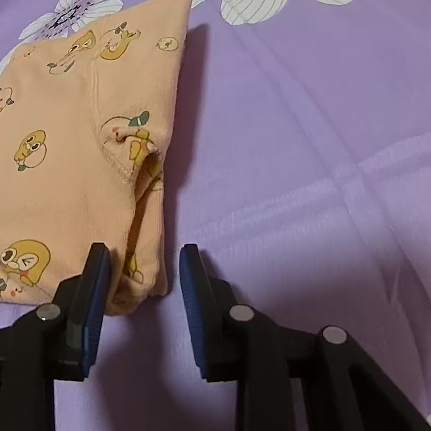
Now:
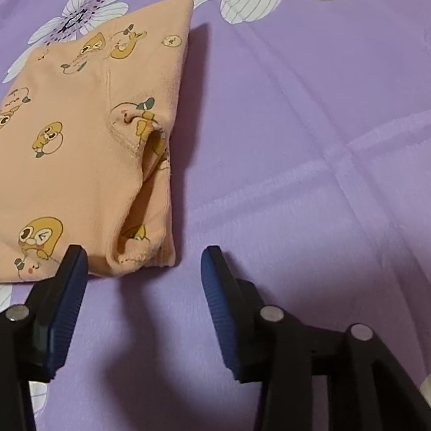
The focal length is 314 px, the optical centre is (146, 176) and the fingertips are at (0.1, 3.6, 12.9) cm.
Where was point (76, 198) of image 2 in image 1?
[63, 222]
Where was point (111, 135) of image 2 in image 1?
[100, 153]
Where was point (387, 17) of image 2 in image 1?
[397, 25]
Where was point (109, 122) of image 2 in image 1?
[99, 139]
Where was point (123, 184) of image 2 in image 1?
[114, 212]
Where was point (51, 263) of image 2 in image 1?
[36, 290]
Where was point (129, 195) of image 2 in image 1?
[122, 226]
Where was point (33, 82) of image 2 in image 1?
[17, 82]
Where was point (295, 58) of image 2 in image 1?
[300, 65]
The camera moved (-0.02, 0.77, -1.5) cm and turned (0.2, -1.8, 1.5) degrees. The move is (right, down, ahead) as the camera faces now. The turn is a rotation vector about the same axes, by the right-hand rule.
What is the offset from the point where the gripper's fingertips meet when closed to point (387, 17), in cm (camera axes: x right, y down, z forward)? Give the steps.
In image 1: (397, 25)
Lens distortion: too large to triangulate
Depth ≈ 14.7 cm
Right of the camera ≈ 16.7 cm
Down from the camera ≈ -11.1 cm
Offset = (right, down, depth) - fingertips = (16.7, -11.1, 14.7) - (0.1, 3.6, 12.9) = (16.6, -14.7, 1.8) cm
Is that point where the fingertips would close? no
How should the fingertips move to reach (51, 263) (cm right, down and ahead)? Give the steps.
In image 1: (36, 290)
Lens distortion: too large to triangulate
Depth ≈ 14.3 cm
Right of the camera ≈ -4.6 cm
Down from the camera ≈ 4.2 cm
Offset = (right, down, depth) - fingertips = (-4.6, 4.2, 14.3) - (0.1, 3.6, 12.9) = (-4.7, 0.6, 1.4) cm
Is that point where the fingertips would close? maybe
